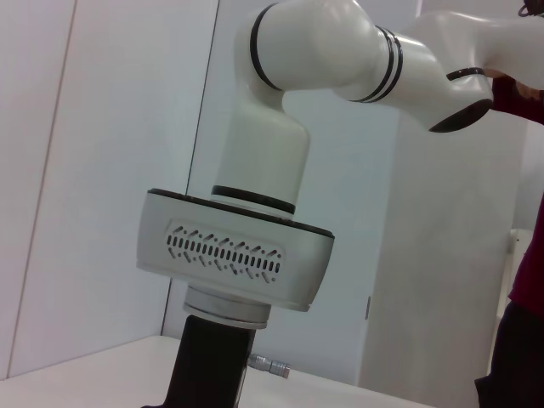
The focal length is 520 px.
Compare the depth of the point at (527, 154) and the point at (336, 161); which is closer to the camera?
a) the point at (336, 161)
b) the point at (527, 154)
Answer:
a)
How far back from the lens is the point at (321, 18)?
a) 0.366 metres
b) 0.169 metres
c) 0.539 metres
d) 0.249 metres
Answer:
a)
camera to the point at (66, 365) distance pls
a) 0.767 metres
b) 1.595 metres
Answer:
a)
Is the point at (93, 308) more in the foreground than the point at (407, 165)?
a) Yes
b) No
Answer:
a)
Tell me how far into the scene the point at (466, 391) sits, measured from the camera.
a) 3.498 metres
b) 1.745 metres
c) 0.871 metres
Answer:
b)
